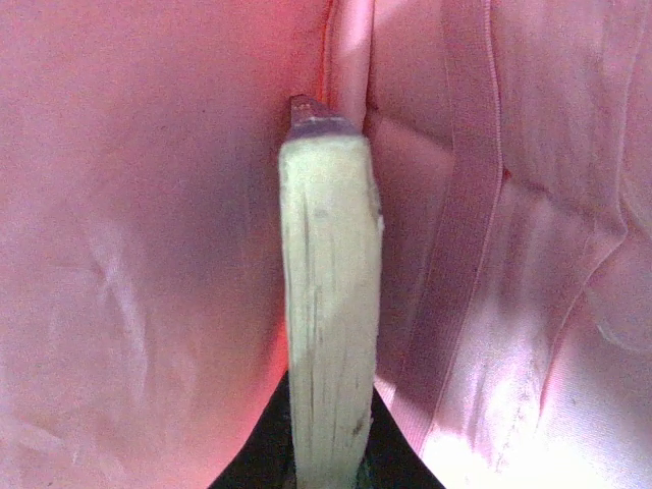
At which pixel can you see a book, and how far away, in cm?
(326, 306), 5.8 cm

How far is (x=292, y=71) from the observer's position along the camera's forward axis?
10.8cm

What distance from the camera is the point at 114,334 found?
11.0 centimetres

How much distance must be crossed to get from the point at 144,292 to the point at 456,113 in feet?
0.320

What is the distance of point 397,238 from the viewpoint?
0.116 meters

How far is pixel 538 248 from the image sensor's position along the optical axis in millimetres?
102

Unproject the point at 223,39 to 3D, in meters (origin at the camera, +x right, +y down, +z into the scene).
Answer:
(-0.027, -0.052, 0.101)

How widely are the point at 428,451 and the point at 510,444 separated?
0.024 meters

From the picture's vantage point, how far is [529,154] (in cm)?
9.9

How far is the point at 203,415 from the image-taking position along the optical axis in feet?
0.402

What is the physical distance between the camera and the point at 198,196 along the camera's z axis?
4.29 inches

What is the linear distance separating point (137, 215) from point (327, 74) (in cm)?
6.4

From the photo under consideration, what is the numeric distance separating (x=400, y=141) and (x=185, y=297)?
0.076 metres

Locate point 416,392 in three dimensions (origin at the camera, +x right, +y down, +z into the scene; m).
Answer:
(0.027, 0.045, 0.121)

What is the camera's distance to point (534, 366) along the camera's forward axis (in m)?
0.106
